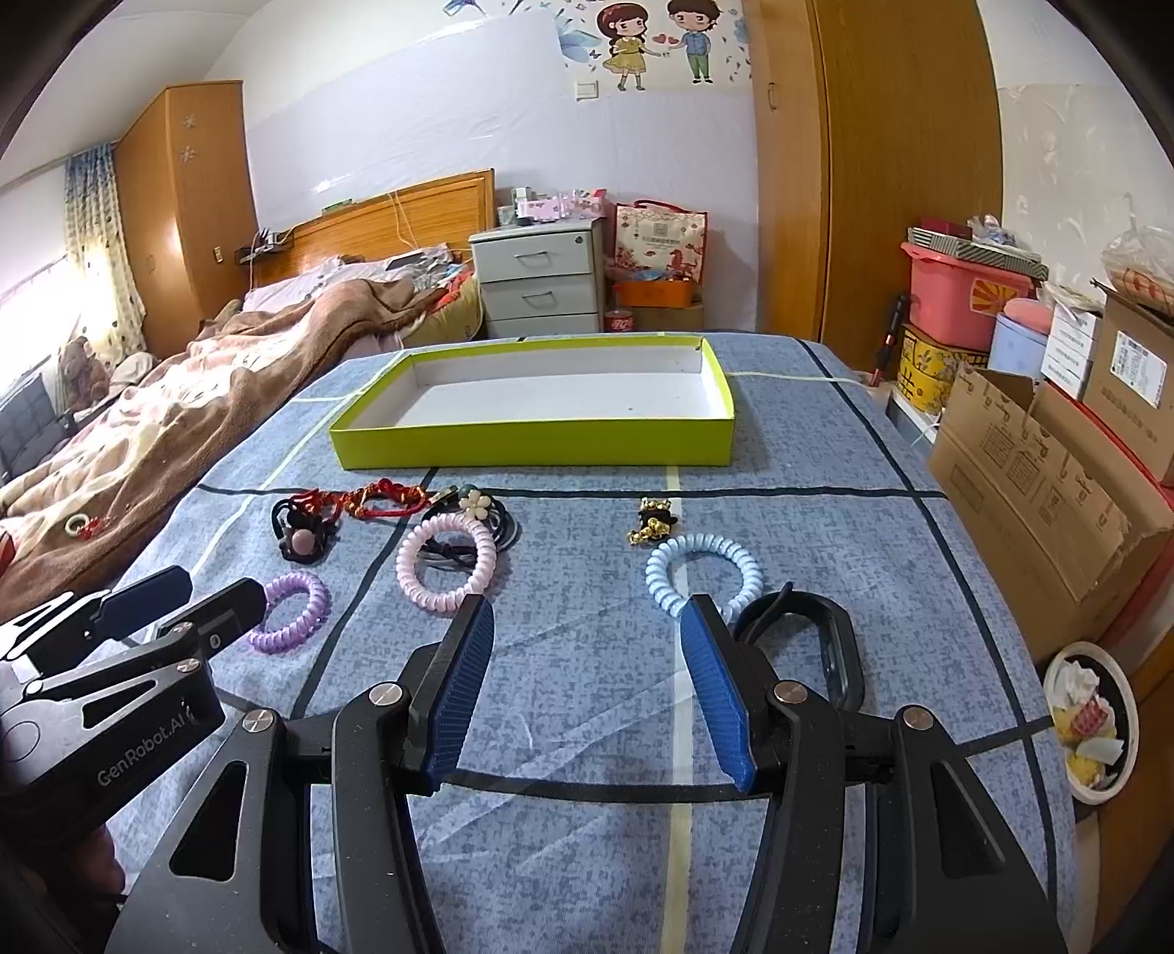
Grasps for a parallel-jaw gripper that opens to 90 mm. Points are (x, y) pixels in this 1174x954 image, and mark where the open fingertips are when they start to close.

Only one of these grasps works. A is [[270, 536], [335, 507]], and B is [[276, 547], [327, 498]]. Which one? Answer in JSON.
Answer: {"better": "A", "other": "slips"}

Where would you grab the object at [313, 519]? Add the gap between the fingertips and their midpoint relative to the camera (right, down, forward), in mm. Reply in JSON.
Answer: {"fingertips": [[266, 538], [339, 509]], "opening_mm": 55, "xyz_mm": [-176, 19, 242]}

